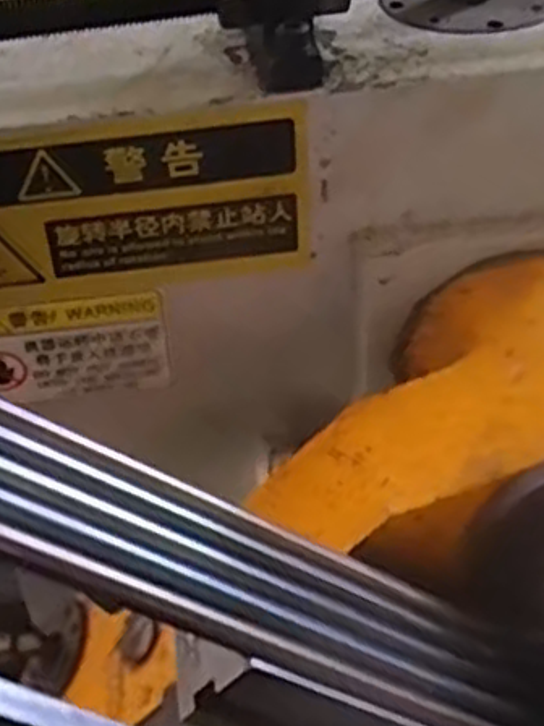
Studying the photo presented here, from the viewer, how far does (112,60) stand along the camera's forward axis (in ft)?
1.585

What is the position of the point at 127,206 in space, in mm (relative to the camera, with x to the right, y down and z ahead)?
(-73, -79, 481)

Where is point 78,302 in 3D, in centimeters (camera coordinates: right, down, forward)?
(-10.4, -3.3, 51.7)

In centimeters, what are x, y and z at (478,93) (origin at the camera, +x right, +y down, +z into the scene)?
(9.8, -12.9, 46.7)

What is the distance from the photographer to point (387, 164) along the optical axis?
487 millimetres

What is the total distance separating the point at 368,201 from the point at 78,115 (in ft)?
0.507

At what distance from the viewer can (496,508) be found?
0.430 meters

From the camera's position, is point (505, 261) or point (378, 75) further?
point (505, 261)

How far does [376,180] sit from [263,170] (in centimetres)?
5.8

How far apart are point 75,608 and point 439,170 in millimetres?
339

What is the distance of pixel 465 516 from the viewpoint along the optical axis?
433 mm

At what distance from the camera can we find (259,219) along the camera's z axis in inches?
19.60

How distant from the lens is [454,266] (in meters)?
0.506

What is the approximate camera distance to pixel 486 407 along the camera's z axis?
44.4cm

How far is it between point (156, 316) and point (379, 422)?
0.458 feet

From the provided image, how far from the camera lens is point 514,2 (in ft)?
1.687

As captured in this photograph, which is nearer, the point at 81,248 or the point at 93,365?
the point at 81,248

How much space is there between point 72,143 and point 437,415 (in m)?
0.209

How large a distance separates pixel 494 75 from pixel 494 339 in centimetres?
12.4

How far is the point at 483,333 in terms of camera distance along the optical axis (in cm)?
48.0
